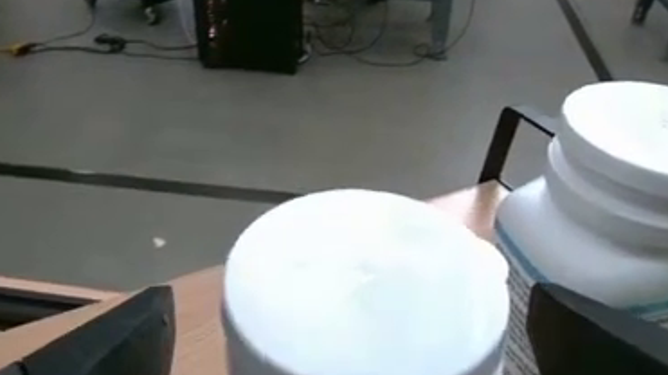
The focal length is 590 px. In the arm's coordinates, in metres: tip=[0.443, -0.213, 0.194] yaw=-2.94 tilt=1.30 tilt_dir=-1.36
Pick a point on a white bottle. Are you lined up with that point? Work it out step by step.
White bottle: at (361, 356)
Going straight down, the gripper lands at: (363, 309)
Offset right in the picture: about -0.003 m
Offset up in the picture: about -0.025 m
Picture right, in the arm's axes = (cos(yaw), sin(yaw)) = (cos(-2.94), sin(-2.94)) = (-0.980, -0.200)
Picture up, in the arm's axes = (-sin(yaw), cos(yaw)) = (0.200, -0.980)
Move = offset right * picture right + offset up * picture up = -0.003 * (-0.980, -0.200) + (-0.025) * (0.200, -0.980) = (-0.002, 0.025) m
Target = tip + move = (0.443, -0.213) + (-0.002, 0.025) = (0.441, -0.188) m
Distance to move = sqrt((-0.002)^2 + 0.025^2) = 0.025 m
Lined up (within 0.02 m)? 0.025 >= 0.02, so no
